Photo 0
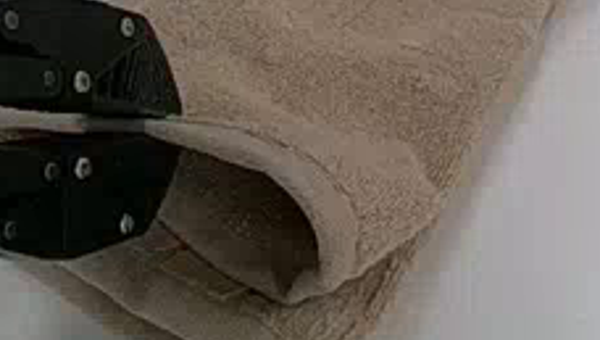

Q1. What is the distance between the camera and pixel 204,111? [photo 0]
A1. Around 23.0 cm

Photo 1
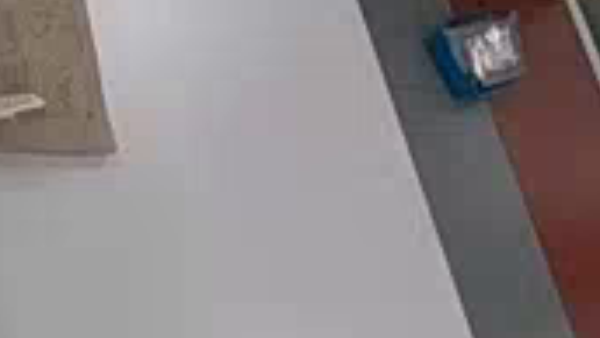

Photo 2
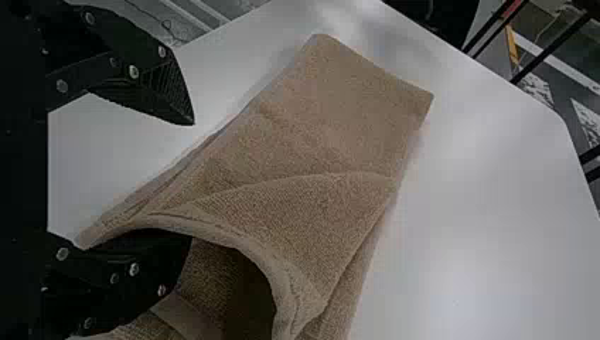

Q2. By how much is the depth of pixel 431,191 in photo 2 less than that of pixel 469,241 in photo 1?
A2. 156.8 cm

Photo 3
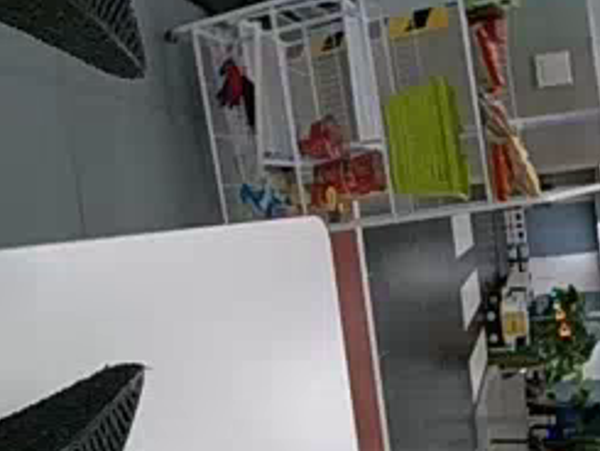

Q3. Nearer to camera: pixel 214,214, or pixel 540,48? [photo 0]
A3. Pixel 214,214

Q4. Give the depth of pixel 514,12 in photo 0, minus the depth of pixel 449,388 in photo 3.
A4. -477.2 cm

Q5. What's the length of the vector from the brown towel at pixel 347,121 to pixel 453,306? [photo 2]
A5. Around 21.0 cm

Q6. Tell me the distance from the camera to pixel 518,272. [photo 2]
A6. Around 31.8 cm

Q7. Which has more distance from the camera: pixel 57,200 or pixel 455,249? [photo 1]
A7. Pixel 455,249

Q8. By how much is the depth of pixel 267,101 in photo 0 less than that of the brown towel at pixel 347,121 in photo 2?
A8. 10.6 cm

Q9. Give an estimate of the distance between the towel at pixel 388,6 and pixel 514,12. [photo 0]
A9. Around 7.8 cm

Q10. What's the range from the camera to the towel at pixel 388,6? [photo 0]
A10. Around 29.8 cm

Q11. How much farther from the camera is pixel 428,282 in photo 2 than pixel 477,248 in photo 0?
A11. 4.2 cm

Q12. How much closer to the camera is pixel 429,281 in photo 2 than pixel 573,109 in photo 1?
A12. 238.2 cm

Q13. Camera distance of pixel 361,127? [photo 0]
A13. Around 24.4 cm

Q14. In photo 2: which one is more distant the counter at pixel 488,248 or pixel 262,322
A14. The counter at pixel 488,248

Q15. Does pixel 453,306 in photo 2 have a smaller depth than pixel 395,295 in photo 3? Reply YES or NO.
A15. YES

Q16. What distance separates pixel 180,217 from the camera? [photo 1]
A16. Around 33.6 cm

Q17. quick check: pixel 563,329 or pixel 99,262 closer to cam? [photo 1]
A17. Pixel 99,262

